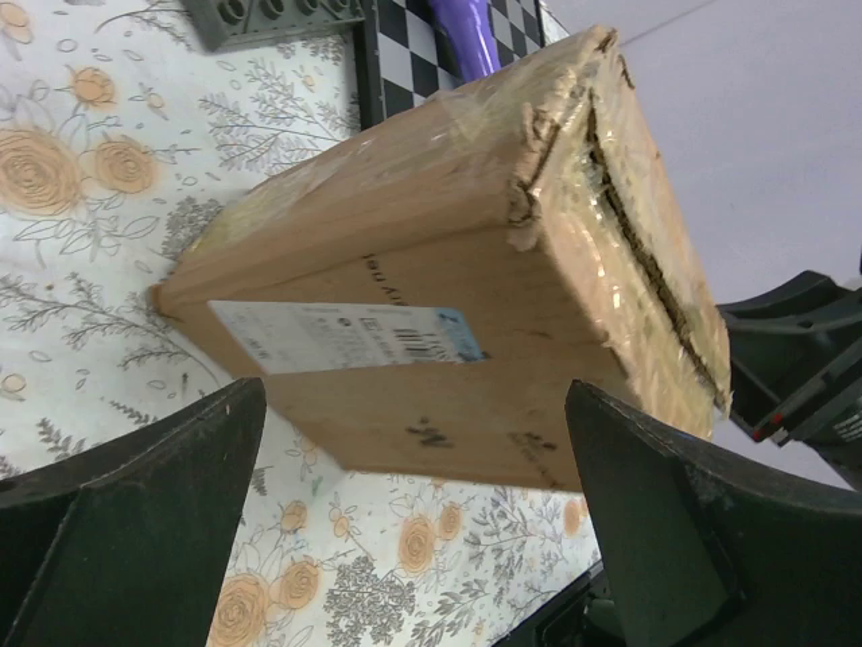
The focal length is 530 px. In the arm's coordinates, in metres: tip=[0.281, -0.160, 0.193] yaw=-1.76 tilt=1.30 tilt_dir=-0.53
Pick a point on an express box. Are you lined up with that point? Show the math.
Express box: at (445, 298)
Where the gripper would land if lowered straight down: (142, 421)
Offset right in the picture ≈ 0.013 m
Offset up in the picture ≈ 0.031 m
Picture right, in the arm's axes = (cos(yaw), sin(yaw)) = (cos(-1.76), sin(-1.76)) = (-0.188, -0.982)
Picture up, in the arm's axes = (-sin(yaw), cos(yaw)) = (0.982, -0.188)
Move = offset right × picture right + offset up × picture up = 0.013 × (-0.188, -0.982) + 0.031 × (0.982, -0.188) = (0.028, -0.019) m
Target = tip + move = (0.281, -0.160) + (0.028, -0.019) = (0.309, -0.179) m
Length of the move = √(0.028² + (-0.019)²) = 0.034 m
Lined up (within 0.02 m)? 0.034 ≥ 0.02, so no
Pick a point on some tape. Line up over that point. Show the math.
Tape: at (604, 250)
Where the gripper would land if lowered straight down: (142, 421)
Offset right in the picture ≈ 0.036 m
Offset up in the picture ≈ 0.044 m
Picture right, in the arm's axes = (cos(yaw), sin(yaw)) = (cos(-1.76), sin(-1.76)) = (-0.188, -0.982)
Picture up, in the arm's axes = (-sin(yaw), cos(yaw)) = (0.982, -0.188)
Move = offset right × picture right + offset up × picture up = 0.036 × (-0.188, -0.982) + 0.044 × (0.982, -0.188) = (0.036, -0.044) m
Target = tip + move = (0.281, -0.160) + (0.036, -0.044) = (0.317, -0.204) m
Length of the move = √(0.036² + (-0.044)²) = 0.057 m
Already lined up (within 0.02 m)? 0.057 ≥ 0.02, so no
